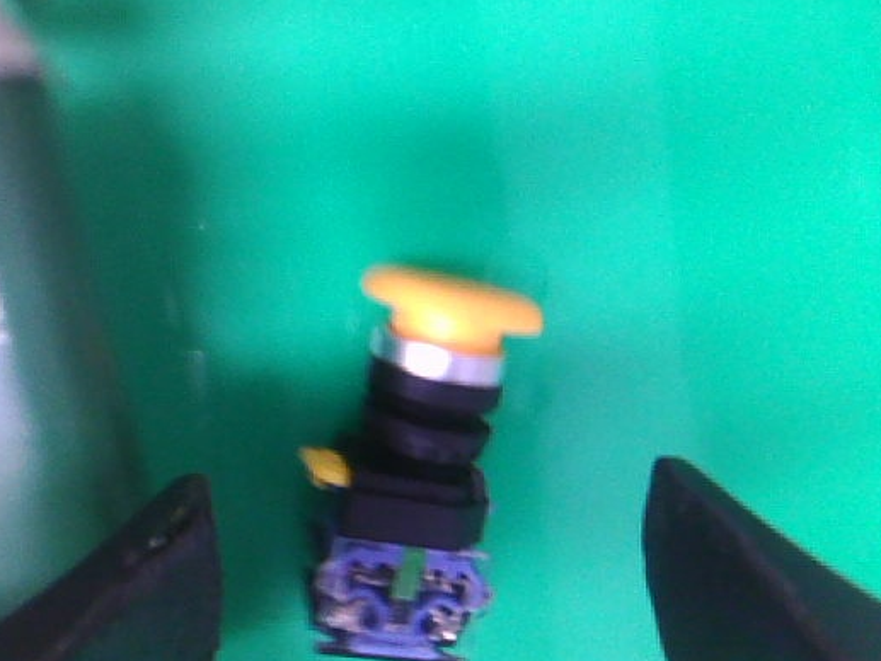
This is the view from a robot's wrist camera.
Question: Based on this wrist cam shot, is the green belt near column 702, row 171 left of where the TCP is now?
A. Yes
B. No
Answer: B

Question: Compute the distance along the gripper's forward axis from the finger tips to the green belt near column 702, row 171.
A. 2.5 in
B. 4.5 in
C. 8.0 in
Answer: B

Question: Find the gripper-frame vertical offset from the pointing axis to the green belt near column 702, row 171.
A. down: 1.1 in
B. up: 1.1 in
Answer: B

